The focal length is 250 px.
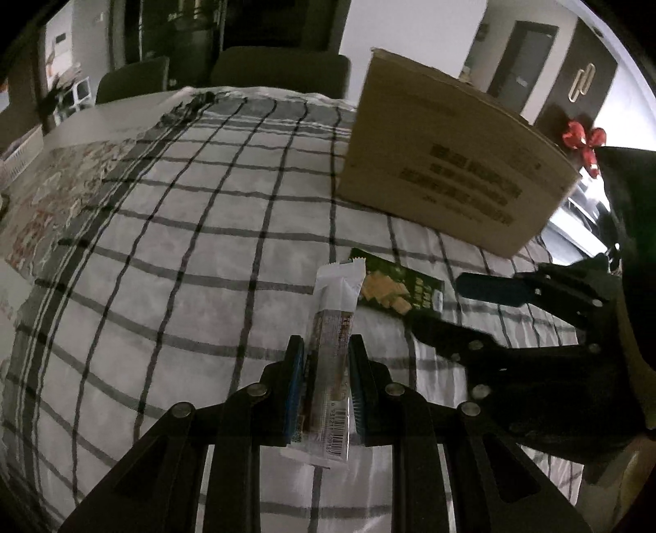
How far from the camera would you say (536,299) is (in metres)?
0.113

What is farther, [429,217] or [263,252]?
[429,217]

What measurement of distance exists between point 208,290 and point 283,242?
0.073 m

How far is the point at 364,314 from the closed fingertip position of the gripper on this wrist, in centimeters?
6.0

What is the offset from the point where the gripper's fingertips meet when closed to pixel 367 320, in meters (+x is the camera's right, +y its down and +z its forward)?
(0.031, -0.005, 0.050)

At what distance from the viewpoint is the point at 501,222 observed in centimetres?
21.2

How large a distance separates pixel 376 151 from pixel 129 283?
23.3 centimetres

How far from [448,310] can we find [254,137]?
31.9 cm

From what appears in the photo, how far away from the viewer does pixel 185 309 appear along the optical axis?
0.522 ft

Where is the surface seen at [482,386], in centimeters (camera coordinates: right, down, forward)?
(6.3, 4.3, 8.0)

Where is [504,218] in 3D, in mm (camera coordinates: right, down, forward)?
(186, -62, 207)

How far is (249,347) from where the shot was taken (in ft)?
0.508

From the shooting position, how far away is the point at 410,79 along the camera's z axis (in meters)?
0.133

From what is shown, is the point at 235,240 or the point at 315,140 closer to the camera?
the point at 235,240

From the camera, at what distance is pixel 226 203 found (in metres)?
0.221

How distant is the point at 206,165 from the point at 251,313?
0.199 m

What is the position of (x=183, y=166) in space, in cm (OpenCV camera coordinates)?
(-17.0, -13.5, 24.7)

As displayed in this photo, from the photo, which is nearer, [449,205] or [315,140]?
[449,205]

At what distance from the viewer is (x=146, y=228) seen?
190mm

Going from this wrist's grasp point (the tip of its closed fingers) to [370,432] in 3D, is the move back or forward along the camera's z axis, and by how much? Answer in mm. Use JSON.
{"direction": "back", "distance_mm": 65}

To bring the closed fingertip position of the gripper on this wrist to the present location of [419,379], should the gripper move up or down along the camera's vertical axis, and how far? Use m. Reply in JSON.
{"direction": "down", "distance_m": 0.037}

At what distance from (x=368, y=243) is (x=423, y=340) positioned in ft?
0.369

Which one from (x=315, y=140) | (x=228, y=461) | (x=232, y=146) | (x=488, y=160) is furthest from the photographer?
(x=315, y=140)

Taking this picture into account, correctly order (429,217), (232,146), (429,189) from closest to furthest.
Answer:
(429,189) → (429,217) → (232,146)

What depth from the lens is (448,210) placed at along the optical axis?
0.224 metres

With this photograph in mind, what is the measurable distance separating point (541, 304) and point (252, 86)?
0.689 m

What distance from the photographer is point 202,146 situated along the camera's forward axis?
27.6cm
